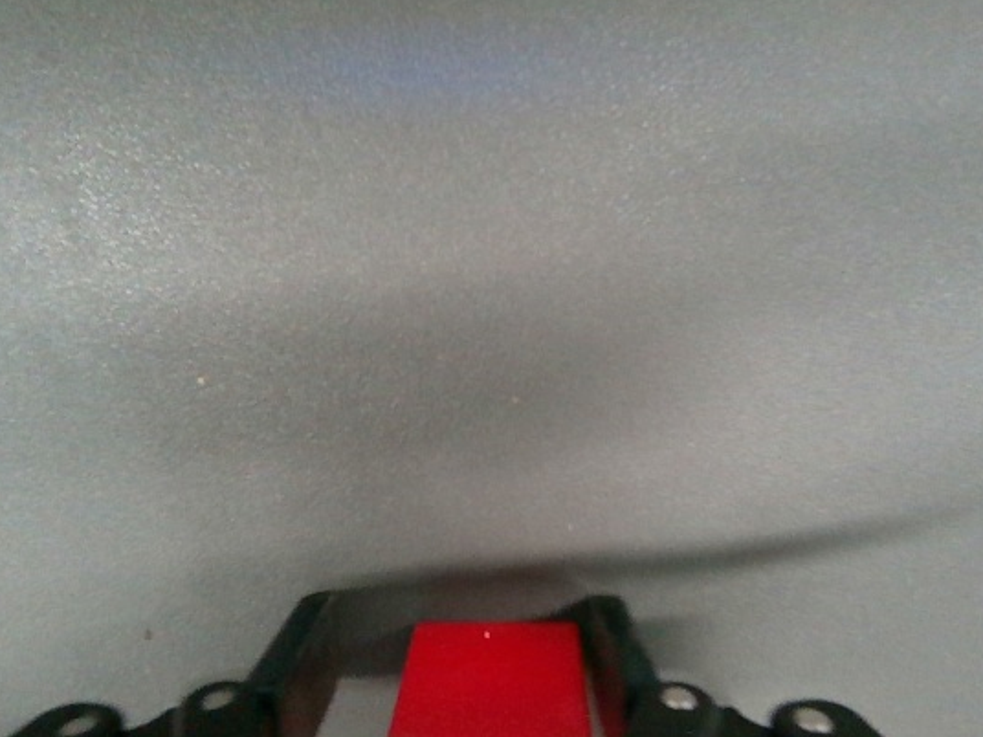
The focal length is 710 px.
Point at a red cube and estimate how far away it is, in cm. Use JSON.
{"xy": [490, 721], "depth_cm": 12.4}
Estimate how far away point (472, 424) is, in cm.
13.9
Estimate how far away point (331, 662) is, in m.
0.153
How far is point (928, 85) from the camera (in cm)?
12.2
